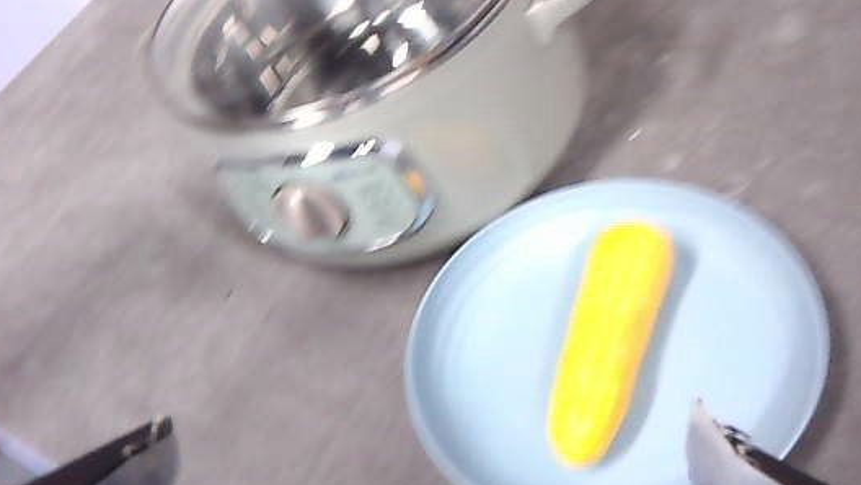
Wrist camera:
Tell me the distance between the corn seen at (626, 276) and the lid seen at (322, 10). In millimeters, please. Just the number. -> 294
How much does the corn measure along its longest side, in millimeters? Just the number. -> 126
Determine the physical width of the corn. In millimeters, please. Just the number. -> 37
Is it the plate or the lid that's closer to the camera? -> plate
